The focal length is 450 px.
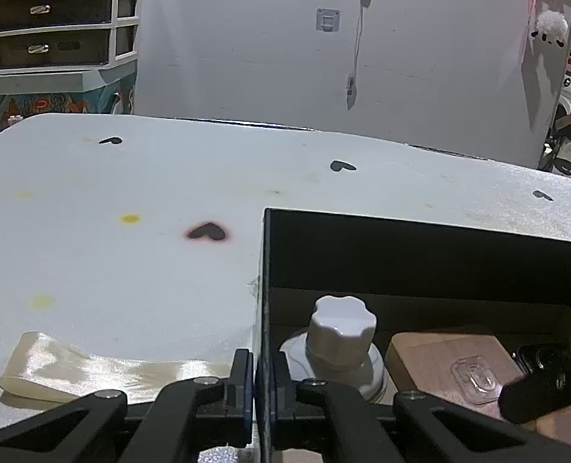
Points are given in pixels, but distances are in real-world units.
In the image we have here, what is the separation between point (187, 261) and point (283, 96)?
2.953 feet

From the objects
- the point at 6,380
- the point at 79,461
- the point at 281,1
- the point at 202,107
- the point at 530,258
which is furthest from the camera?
the point at 202,107

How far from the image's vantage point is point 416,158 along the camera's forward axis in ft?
1.709

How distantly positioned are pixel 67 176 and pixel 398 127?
92.5 centimetres

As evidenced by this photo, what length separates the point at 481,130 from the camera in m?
1.115

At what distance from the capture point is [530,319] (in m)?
0.238

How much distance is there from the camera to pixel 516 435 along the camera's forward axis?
6.9cm

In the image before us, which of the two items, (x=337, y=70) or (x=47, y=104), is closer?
(x=47, y=104)

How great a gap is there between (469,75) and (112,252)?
3.471 ft

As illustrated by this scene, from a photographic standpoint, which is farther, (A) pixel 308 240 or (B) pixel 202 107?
(B) pixel 202 107

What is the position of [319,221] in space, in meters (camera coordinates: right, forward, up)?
(0.015, 0.202, 0.004)

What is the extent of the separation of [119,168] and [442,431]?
0.389m

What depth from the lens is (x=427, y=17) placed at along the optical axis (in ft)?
3.252

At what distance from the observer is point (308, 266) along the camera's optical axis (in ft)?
0.705

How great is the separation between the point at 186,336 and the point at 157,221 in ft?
0.412

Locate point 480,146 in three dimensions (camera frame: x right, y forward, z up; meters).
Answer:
(0.532, 1.135, 0.235)

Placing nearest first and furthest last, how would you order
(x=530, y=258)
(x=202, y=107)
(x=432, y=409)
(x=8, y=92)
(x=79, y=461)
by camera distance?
1. (x=79, y=461)
2. (x=432, y=409)
3. (x=530, y=258)
4. (x=8, y=92)
5. (x=202, y=107)

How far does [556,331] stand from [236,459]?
206 mm

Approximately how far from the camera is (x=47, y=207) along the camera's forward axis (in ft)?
1.063

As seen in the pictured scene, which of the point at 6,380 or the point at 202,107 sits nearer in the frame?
the point at 6,380

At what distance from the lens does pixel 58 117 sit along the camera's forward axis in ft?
1.740

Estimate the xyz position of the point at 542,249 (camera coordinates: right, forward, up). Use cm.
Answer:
(14.1, 21.9, -0.8)

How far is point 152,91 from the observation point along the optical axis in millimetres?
1102
